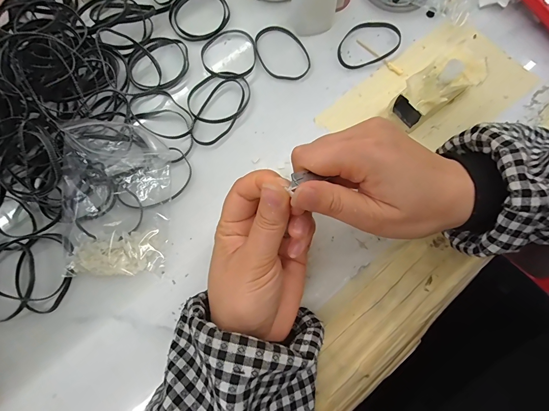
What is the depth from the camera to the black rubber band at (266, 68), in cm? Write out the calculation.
Opposite edges: (255, 53), (308, 53)
True span across the view ≈ 5.4 cm
Span in the image = 308 - 255 = 53 px
Focal length ≈ 300 px
Distance from the camera = focal length * true span / span in the image = 300 * 5.4 / 53 = 30.6 cm
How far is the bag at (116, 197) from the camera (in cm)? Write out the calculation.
Opposite edges: (116, 122), (116, 275)
True span across the view ≈ 13.6 cm
Span in the image = 275 - 122 = 153 px
Distance from the camera = focal length * true span / span in the image = 300 * 13.6 / 153 = 26.7 cm
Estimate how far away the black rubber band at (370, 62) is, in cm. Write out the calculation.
Opposite edges: (337, 54), (400, 32)
True span across the view ≈ 7.0 cm
Span in the image = sqrt((400 - 337)^2 + (54 - 32)^2) = 67 px
Distance from the camera = focal length * true span / span in the image = 300 * 7.0 / 67 = 31.3 cm
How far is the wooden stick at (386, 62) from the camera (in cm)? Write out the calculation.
Opposite edges: (356, 42), (403, 74)
True span across the view ≈ 5.8 cm
Span in the image = sqrt((403 - 356)^2 + (74 - 42)^2) = 57 px
Distance from the camera = focal length * true span / span in the image = 300 * 5.8 / 57 = 30.5 cm
